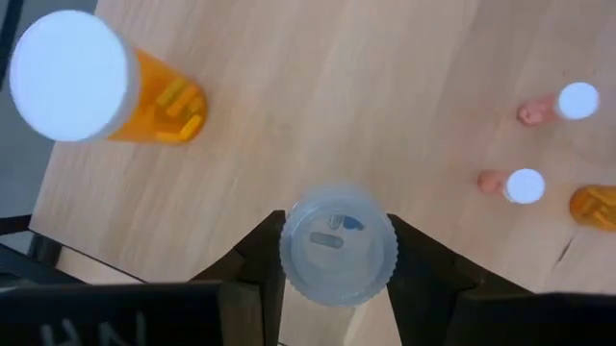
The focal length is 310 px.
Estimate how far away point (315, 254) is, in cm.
8.5
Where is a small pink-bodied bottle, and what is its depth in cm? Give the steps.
Location: (518, 185)
Endpoints: (511, 170), (511, 201)
Span in pixels = 201 - 170 = 31 px
Actual span ≈ 2.3 cm
Depth = focal length * actual span / span in pixels = 310 * 2.3 / 31 = 23.0 cm
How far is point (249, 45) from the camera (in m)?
0.163
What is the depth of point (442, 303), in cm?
6.2
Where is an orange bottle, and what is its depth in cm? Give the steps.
Location: (593, 198)
Endpoints: (592, 185), (592, 226)
Span in pixels = 226 - 185 = 41 px
Actual span ≈ 3.5 cm
Depth = focal length * actual span / span in pixels = 310 * 3.5 / 41 = 26.5 cm
